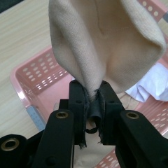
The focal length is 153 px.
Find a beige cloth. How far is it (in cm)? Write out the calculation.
Location: (101, 38)
Edge pixels: (52, 49), (165, 49)
Span in pixels = 165 - 52 = 113 px
True span ~ 6.6 cm
Depth = focal length * true span / span in pixels = 153 * 6.6 / 113 = 8.9 cm
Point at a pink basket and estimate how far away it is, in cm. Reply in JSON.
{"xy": [42, 74], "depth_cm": 30.3}
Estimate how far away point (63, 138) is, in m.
0.058
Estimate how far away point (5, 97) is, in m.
0.311
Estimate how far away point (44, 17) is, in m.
0.368
